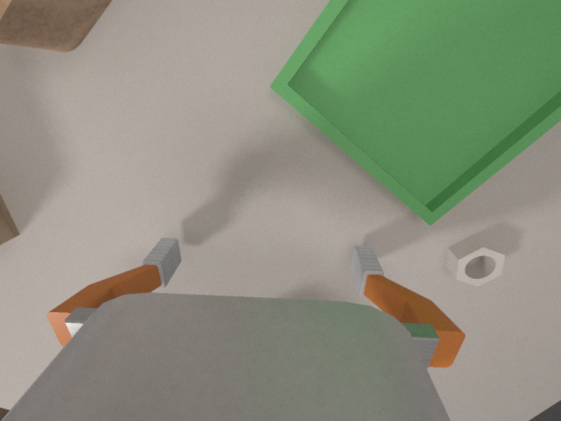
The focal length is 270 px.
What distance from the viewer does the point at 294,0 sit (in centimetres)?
9.4

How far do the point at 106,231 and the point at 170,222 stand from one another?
0.121 ft

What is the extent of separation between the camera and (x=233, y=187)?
0.413 feet

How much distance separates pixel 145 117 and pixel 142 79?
1.5cm

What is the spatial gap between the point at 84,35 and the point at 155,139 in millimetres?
43

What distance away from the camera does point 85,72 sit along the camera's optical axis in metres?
0.109

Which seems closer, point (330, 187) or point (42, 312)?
point (330, 187)

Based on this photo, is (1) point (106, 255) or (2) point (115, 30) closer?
(2) point (115, 30)

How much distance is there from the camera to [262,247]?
0.139 meters

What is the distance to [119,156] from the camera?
123 millimetres

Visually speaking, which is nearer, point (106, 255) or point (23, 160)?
point (23, 160)

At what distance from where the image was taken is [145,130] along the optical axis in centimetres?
11.7

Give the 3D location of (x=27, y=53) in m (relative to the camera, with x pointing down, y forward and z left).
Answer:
(-0.063, 0.108, 0.101)

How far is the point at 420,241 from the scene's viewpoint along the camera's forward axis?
0.430ft

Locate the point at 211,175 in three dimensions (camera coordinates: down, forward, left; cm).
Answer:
(-1.6, 12.4, 3.2)

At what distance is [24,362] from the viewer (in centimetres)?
19.6

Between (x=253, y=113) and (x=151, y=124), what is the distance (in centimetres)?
4.5
